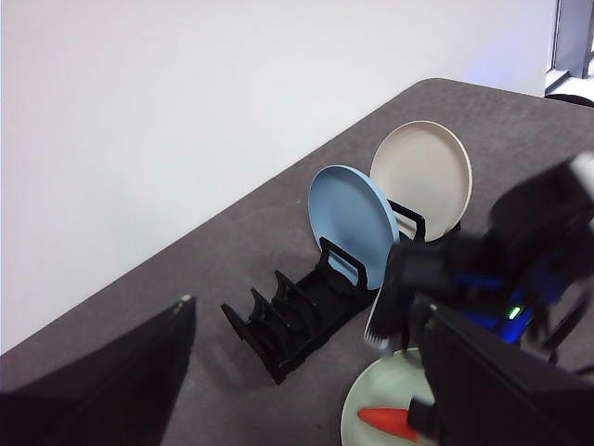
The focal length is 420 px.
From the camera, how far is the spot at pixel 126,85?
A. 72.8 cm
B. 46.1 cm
A. 72.8 cm
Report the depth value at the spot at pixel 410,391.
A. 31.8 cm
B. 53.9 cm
B. 53.9 cm
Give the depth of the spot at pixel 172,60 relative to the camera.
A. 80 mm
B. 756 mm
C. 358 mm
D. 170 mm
B. 756 mm
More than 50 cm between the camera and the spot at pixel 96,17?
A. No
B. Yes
B. Yes
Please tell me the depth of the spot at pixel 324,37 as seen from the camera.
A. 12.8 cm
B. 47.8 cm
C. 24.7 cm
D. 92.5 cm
D. 92.5 cm
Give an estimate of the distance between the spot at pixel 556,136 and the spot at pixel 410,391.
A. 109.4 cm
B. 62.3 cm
B. 62.3 cm
